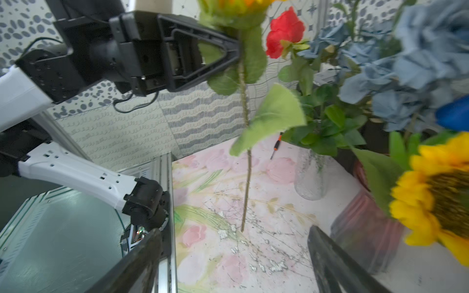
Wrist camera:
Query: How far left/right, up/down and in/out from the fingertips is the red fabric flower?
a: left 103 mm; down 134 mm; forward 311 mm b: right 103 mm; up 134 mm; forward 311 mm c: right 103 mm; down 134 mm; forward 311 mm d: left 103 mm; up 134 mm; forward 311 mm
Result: b
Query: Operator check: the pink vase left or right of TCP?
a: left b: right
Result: b
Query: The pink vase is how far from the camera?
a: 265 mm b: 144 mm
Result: a
